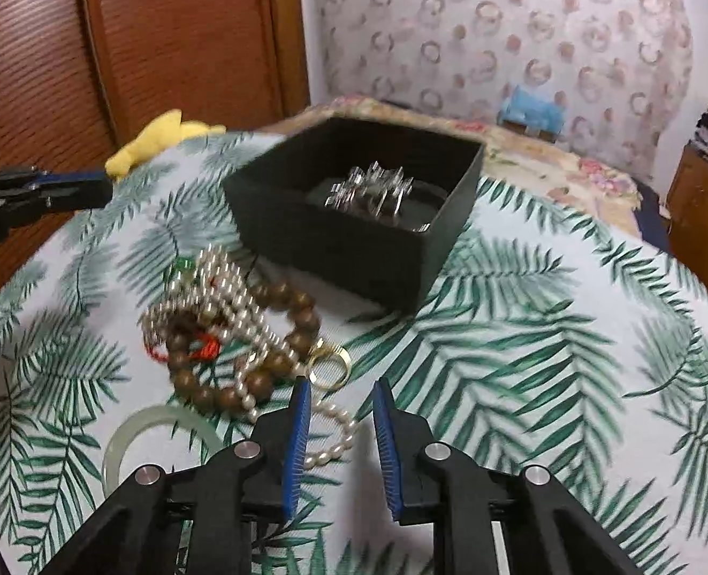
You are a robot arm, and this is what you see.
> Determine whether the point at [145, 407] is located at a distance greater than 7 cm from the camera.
yes
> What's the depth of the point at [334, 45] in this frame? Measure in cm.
179.2
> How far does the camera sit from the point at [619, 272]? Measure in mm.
193
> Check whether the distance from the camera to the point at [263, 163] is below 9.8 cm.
no
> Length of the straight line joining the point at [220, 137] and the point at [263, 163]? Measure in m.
0.273
